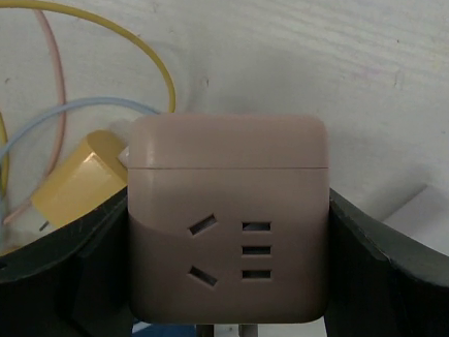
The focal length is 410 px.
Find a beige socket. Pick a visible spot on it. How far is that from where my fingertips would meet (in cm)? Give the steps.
Where the fingertips would meet: at (229, 193), depth ≈ 14.9 cm
Beige socket: at (228, 188), depth ≈ 10.8 cm
Ahead = object depth - fingertip depth = 10.8 - 14.9 = -4.1 cm
Right of the fingertips ≈ 0.0 cm
Down from the fingertips ≈ -0.6 cm
Total distance = sqrt(ahead^2 + right^2 + down^2) = sqrt((-4.1)^2 + 0.0^2 + (-0.6)^2) = 4.1 cm
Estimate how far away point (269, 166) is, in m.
0.109
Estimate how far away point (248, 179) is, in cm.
10.8
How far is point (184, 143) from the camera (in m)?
0.108
